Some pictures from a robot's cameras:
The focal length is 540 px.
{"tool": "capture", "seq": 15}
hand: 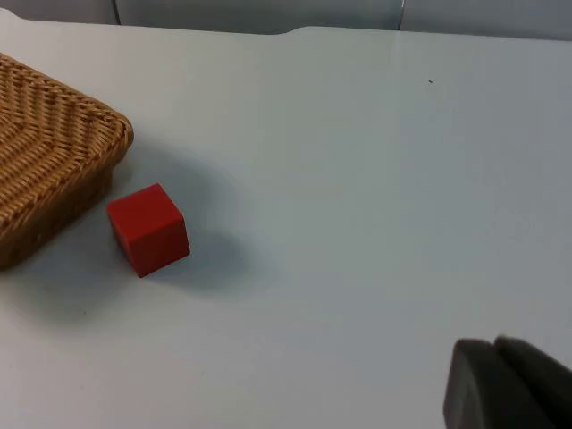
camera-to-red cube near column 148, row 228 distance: 44 cm
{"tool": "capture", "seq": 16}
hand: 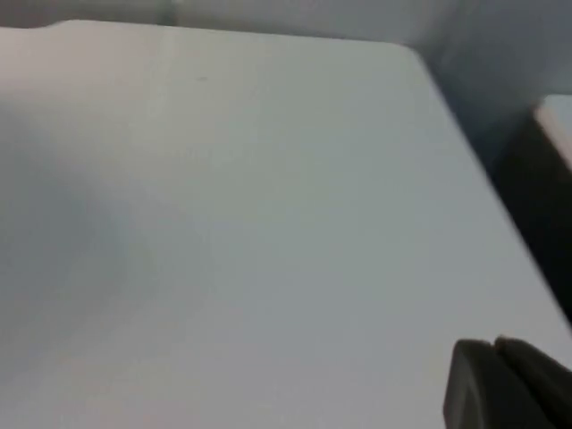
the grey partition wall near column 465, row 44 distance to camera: 81 cm
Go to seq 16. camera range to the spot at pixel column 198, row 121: 61 cm
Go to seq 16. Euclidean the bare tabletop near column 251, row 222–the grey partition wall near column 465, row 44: 50 cm
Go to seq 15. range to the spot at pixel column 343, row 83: 66 cm
